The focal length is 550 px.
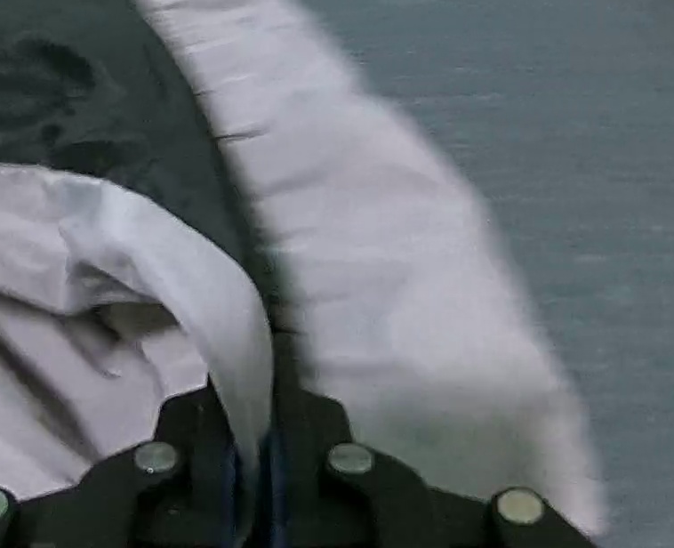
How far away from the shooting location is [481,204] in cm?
27.8

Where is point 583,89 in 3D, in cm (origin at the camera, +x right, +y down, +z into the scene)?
(17.8, -12.2, 34.5)

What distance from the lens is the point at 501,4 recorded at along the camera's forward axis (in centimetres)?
39.5

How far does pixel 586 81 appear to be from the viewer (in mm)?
351

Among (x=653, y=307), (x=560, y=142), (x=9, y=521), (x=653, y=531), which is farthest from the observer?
(x=560, y=142)

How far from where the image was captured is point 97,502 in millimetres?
68

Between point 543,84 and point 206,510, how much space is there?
0.351m

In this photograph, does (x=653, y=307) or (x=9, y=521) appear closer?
(x=9, y=521)

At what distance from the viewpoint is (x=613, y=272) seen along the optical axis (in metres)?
0.261

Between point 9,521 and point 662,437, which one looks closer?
point 9,521

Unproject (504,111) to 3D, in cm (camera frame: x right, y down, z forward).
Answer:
(10.7, -9.7, 32.2)

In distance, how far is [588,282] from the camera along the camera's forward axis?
257mm

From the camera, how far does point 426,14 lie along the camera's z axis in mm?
374

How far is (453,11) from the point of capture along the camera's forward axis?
0.380 m

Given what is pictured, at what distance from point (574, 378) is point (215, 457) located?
19.2 cm

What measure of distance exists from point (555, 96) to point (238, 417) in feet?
1.074

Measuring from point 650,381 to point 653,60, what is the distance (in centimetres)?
28.9

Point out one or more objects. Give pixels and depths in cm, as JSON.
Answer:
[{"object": "blue bedspread", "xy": [651, 181], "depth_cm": 30.2}]
